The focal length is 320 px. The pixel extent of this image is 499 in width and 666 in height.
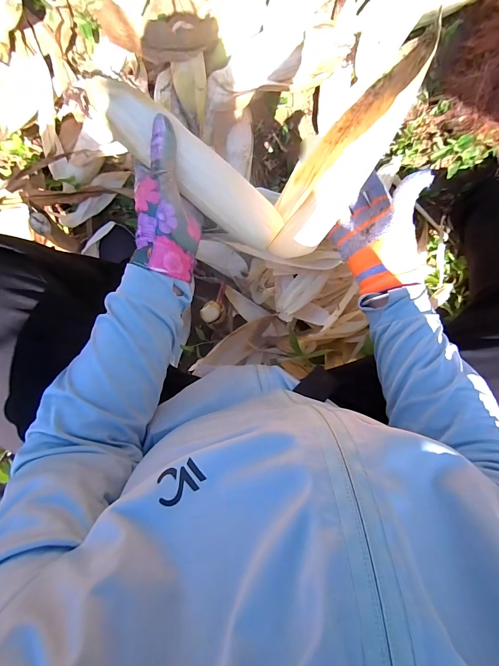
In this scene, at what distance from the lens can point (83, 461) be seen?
25.8cm

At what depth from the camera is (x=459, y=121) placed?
1.812 ft

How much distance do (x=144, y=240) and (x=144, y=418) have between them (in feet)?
0.597

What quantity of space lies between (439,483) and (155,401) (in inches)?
10.57

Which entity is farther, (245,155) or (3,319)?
(245,155)

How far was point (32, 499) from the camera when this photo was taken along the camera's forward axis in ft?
0.736

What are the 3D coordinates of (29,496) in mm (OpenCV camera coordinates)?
(-158, 117, 227)

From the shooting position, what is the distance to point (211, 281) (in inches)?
27.44

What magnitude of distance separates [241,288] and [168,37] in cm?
46.2

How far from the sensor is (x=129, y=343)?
1.020 feet

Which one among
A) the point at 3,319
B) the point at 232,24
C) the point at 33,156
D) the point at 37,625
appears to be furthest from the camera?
the point at 33,156

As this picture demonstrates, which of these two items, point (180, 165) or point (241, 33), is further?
point (241, 33)

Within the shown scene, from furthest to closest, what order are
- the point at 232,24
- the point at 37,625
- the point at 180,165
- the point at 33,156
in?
1. the point at 33,156
2. the point at 232,24
3. the point at 180,165
4. the point at 37,625

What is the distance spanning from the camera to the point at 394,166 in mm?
597

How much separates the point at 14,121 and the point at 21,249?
21.00 inches

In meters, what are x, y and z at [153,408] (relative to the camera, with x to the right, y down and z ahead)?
(-0.103, 0.081, 0.340)

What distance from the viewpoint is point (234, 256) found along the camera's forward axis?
697mm

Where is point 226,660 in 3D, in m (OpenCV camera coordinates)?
(-0.009, 0.123, 0.119)

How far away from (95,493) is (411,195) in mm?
386

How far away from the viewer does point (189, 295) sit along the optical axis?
34.2 cm

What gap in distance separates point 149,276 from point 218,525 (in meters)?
0.237

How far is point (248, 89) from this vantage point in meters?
0.603

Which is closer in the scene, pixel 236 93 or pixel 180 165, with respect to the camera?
pixel 180 165
